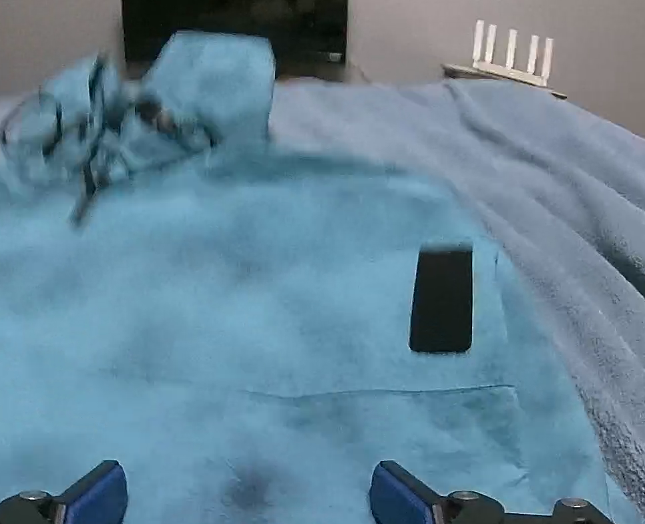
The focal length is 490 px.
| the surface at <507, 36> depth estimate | 1.55 m. |
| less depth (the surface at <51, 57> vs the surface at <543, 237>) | The surface at <543, 237>. |
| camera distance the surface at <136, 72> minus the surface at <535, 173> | 1.22 m. |
